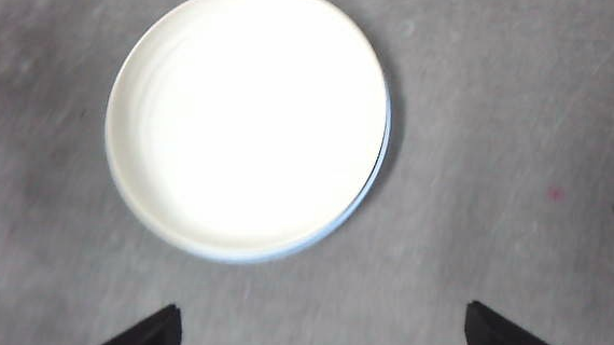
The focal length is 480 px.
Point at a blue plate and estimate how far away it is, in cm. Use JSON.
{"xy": [381, 151], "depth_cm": 33.5}
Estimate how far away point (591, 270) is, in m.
0.32
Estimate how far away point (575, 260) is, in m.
0.32
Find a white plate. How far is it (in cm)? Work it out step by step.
Location: (248, 121)
Edges: (146, 226), (351, 20)
Size in pixels = √((351 - 146)² + (226 - 20)²) = 291 px
True size ≈ 21.2 cm
Distance = focal length × true size / size in pixels = 480 × 21.2 / 291 = 35.0 cm
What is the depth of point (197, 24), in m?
0.39
